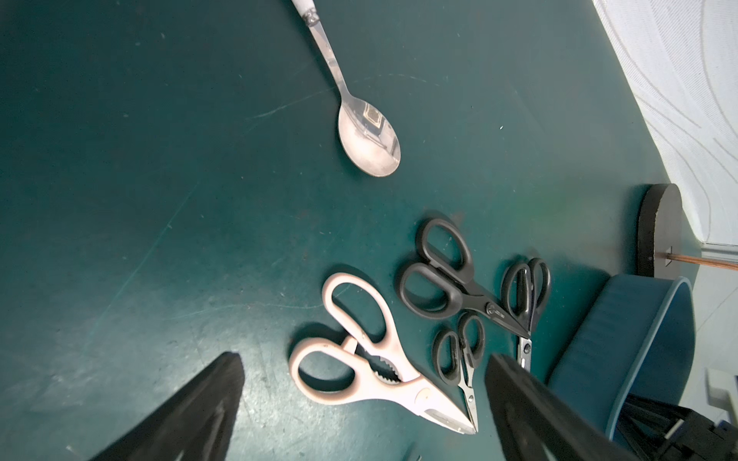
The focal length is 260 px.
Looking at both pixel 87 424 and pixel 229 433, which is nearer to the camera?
pixel 229 433

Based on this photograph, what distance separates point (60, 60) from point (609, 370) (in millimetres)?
461

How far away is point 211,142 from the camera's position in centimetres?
13.3

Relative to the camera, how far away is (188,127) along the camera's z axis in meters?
0.128

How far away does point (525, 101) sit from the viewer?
0.248 meters

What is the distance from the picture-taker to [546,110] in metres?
0.265

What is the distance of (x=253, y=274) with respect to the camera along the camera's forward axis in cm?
14.7

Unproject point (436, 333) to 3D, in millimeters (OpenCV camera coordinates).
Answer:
(60, 86, 217)

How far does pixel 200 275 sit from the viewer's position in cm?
13.5

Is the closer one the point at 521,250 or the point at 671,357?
the point at 521,250

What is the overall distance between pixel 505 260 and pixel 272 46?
25.1 centimetres

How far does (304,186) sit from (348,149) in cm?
3.4

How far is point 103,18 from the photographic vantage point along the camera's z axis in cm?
11.1

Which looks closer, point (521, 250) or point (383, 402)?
point (383, 402)

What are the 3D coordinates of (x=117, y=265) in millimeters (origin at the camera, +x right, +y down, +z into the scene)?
(-115, 18, 119)

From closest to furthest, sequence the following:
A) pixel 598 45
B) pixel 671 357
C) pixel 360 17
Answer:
pixel 360 17, pixel 598 45, pixel 671 357

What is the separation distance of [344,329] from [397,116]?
0.144m

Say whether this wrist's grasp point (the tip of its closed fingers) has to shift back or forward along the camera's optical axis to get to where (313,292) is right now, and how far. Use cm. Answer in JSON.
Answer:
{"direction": "forward", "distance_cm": 6.9}

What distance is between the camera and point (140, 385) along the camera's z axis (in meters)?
0.127

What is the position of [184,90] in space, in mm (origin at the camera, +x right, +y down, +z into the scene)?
(-88, -61, 126)

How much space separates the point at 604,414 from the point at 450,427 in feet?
0.513

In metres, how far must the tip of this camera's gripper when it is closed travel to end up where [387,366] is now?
0.113

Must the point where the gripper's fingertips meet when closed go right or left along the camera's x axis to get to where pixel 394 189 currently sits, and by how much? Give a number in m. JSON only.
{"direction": "right", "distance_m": 0.021}

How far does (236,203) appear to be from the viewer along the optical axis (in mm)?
140

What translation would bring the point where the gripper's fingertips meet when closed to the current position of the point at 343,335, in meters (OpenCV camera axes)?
(-0.015, 0.021, 0.082)

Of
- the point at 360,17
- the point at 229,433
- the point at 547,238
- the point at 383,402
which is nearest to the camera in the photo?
the point at 229,433

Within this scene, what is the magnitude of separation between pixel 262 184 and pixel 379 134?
0.243 ft
